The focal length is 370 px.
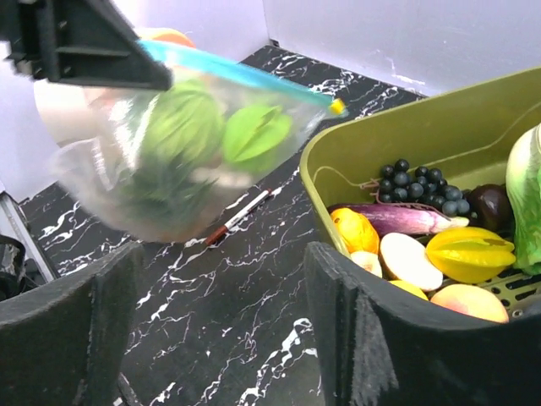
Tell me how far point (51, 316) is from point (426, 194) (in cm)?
49.3

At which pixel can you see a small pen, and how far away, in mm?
(236, 218), 584 mm

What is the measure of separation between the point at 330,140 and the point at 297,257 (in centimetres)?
17.6

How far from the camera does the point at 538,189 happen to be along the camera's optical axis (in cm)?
40.1

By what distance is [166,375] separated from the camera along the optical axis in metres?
0.443

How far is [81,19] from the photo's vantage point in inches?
9.68

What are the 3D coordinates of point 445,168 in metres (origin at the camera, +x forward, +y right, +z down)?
(0.540, 0.248, -0.049)

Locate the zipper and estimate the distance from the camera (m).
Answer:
(239, 74), 0.278 m

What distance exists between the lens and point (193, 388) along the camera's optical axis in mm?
429

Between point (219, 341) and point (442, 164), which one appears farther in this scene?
point (442, 164)

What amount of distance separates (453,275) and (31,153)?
2.533 feet

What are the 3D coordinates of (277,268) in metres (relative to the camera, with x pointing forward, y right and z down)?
(0.521, 0.009, 0.093)

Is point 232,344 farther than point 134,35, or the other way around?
point 232,344

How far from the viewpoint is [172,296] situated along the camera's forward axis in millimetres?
513

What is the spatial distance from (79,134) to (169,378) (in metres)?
0.358

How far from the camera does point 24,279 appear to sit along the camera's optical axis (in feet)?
1.566

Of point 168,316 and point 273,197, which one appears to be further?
point 273,197

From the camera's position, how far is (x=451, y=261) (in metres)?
0.424

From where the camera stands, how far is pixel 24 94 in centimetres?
64.8

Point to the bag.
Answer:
[164,161]
